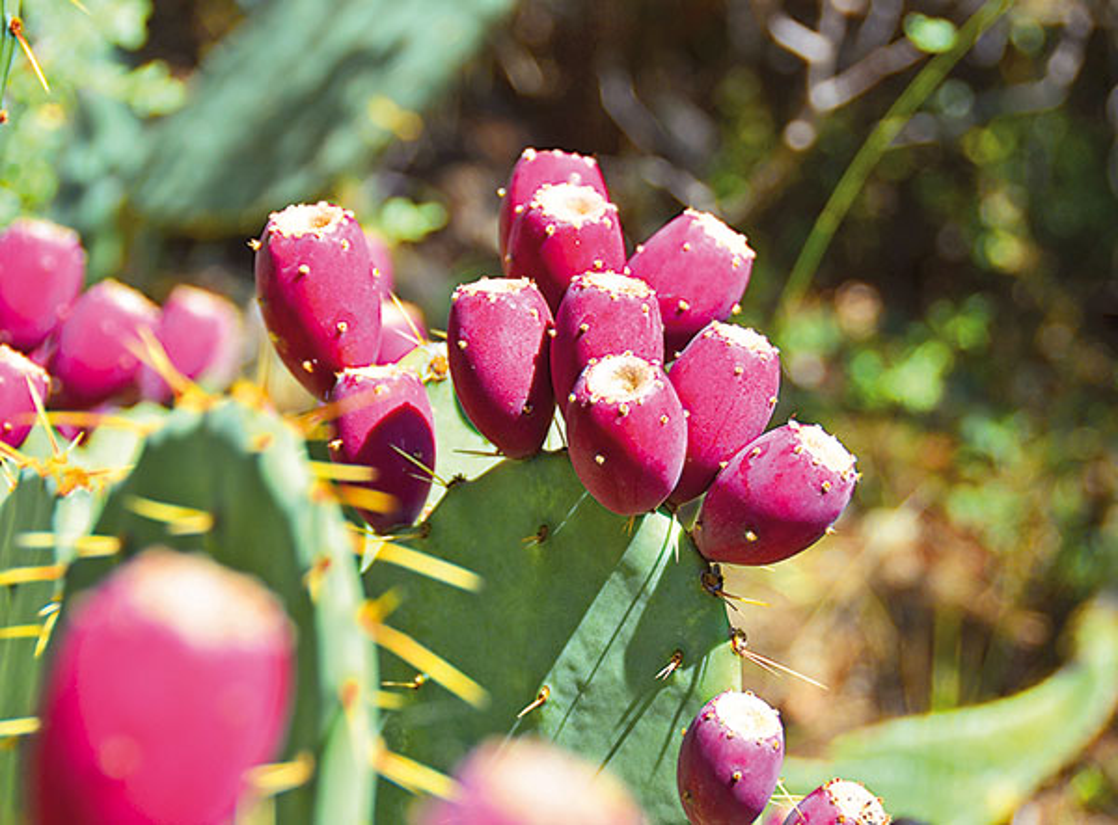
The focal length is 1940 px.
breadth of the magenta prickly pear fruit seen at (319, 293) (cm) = 4
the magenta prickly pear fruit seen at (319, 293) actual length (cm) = 6
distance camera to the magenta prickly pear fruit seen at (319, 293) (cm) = 63
